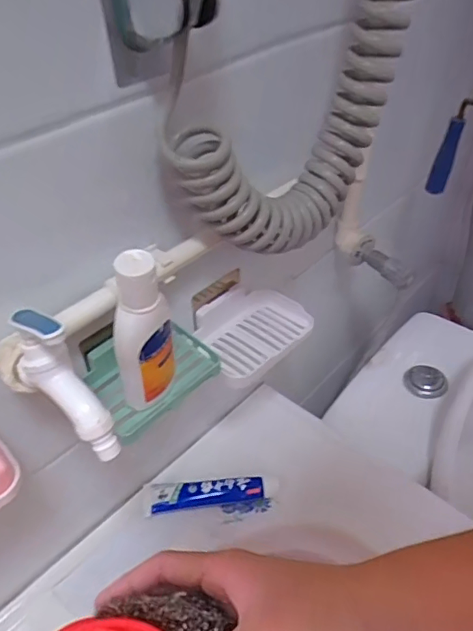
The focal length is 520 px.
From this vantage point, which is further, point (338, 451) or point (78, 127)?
point (338, 451)

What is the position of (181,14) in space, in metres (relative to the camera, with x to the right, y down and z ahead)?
(-0.036, -0.198, 0.350)

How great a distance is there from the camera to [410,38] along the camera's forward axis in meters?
0.519

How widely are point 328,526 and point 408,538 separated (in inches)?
3.85

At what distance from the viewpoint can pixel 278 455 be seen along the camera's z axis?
27.52 inches

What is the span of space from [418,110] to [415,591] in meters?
0.657

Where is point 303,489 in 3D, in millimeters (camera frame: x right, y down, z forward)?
(87, 227, 673)

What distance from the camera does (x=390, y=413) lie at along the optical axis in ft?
2.789

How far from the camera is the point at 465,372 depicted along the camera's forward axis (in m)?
0.847

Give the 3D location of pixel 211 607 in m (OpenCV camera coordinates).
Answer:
(-0.013, 0.156, 0.275)

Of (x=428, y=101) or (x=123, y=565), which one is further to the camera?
(x=428, y=101)

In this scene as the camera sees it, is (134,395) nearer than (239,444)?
Yes

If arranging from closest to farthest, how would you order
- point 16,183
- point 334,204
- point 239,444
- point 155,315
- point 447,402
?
point 155,315 < point 16,183 < point 334,204 < point 239,444 < point 447,402

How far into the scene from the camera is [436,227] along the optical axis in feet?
3.828

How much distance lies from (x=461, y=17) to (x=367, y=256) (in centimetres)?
32.1

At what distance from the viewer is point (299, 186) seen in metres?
0.554

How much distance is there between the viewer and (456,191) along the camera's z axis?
41.90 inches

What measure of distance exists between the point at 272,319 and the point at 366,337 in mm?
502

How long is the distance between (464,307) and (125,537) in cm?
79.2

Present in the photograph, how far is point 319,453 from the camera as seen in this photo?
712 mm

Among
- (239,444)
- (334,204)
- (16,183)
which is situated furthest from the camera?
(239,444)

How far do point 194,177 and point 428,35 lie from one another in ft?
0.946

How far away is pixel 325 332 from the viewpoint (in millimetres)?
1048
